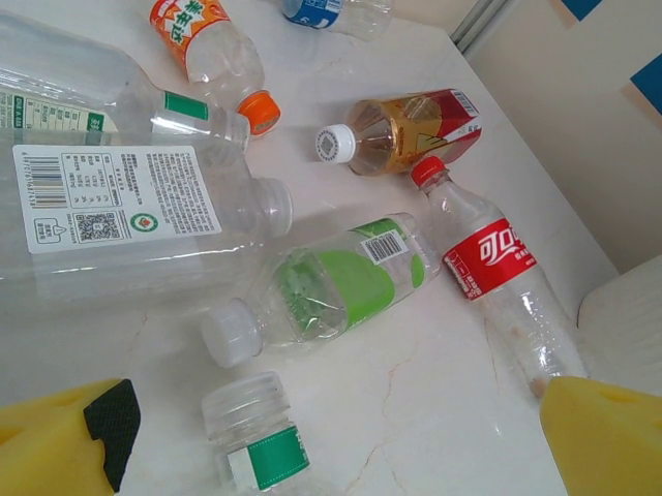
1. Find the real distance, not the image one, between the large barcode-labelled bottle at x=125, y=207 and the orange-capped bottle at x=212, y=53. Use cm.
My estimate is 15.5cm.
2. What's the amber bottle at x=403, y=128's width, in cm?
Approximately 6.4cm.
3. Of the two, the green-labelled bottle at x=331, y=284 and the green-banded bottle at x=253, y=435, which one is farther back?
the green-labelled bottle
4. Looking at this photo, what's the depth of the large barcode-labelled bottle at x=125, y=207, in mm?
Looks like 197mm.
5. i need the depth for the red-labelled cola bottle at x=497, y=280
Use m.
Depth: 0.316m.
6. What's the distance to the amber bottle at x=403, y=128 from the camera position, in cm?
It's about 33.2cm away.
